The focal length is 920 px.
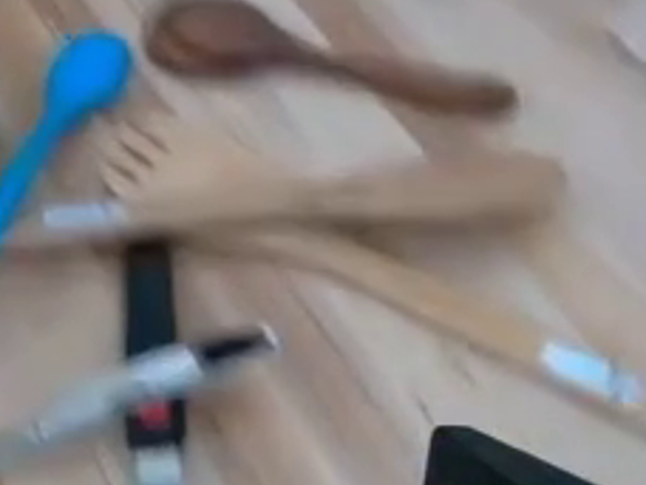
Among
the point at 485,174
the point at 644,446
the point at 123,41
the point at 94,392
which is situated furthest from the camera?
the point at 123,41

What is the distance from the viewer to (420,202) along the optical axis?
461 millimetres

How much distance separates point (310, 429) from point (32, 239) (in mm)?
160

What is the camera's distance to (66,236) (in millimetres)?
438

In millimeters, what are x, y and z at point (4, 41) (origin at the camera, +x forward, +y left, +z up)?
(524, 186, 120)

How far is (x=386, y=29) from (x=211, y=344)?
0.770 ft

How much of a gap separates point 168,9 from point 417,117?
151 mm

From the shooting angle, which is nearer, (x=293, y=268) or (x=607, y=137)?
(x=293, y=268)

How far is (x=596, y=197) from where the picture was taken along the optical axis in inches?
19.32

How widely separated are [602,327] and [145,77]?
266 millimetres

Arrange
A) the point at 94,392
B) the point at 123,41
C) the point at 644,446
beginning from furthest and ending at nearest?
the point at 123,41 > the point at 644,446 > the point at 94,392

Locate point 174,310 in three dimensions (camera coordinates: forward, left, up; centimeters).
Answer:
(42.4, 6.9, -3.1)

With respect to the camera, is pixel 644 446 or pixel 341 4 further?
pixel 341 4

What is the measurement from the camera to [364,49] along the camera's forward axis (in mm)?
535

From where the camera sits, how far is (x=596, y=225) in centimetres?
48.2

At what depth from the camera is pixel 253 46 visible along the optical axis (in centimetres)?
51.8

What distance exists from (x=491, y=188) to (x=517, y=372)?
0.299ft

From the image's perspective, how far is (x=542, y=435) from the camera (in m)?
0.42

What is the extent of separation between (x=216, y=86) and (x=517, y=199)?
0.17 m

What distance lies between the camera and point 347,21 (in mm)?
546

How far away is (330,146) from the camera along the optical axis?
0.50 metres

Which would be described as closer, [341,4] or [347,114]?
[347,114]

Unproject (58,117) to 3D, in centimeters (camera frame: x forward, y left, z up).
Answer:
(48.0, 14.1, 6.7)
